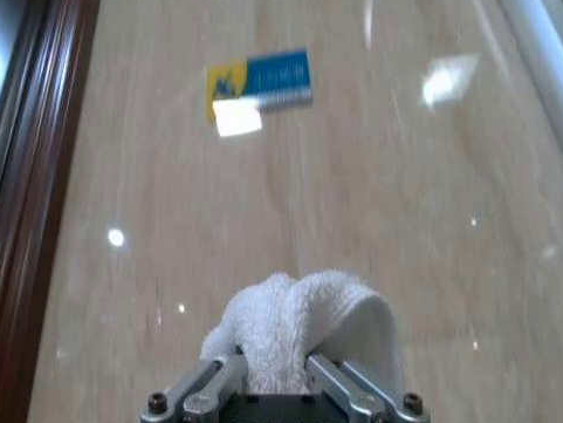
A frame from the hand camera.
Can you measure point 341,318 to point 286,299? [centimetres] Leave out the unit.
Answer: 2.6
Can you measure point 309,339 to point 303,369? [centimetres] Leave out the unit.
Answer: 1.1
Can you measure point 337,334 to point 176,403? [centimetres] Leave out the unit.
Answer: 8.2
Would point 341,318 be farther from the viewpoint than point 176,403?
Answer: Yes.
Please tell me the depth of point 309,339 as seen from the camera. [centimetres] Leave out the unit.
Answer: 17.2
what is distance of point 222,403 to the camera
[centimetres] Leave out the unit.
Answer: 13.5
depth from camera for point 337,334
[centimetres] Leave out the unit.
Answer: 17.9
